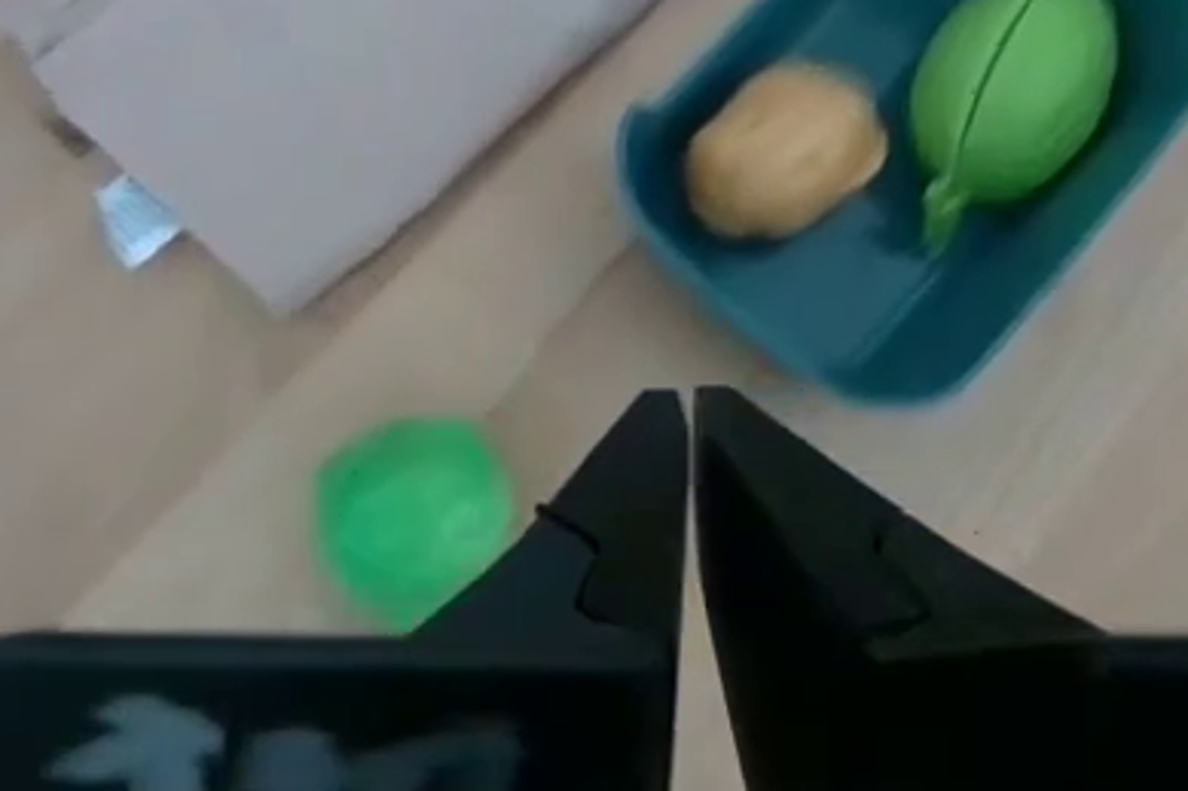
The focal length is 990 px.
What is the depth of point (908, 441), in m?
0.275
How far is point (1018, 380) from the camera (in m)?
0.279
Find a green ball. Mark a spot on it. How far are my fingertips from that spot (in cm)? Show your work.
Where the fingertips would meet: at (682, 424), depth ≈ 10.9 cm
Green ball: at (410, 496), depth ≈ 22.3 cm
Ahead = object depth − fingertip depth = 22.3 − 10.9 = 11.4 cm
Right of the fingertips ≈ -5.0 cm
Down from the fingertips ≈ 3.6 cm
Straight-line distance = √(ahead² + right² + down²) = √(11.4² + (-5.0)² + 3.6²) = 13.0 cm
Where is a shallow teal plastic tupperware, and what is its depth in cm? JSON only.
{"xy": [884, 319], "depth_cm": 27.8}
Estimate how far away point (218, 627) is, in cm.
25.8
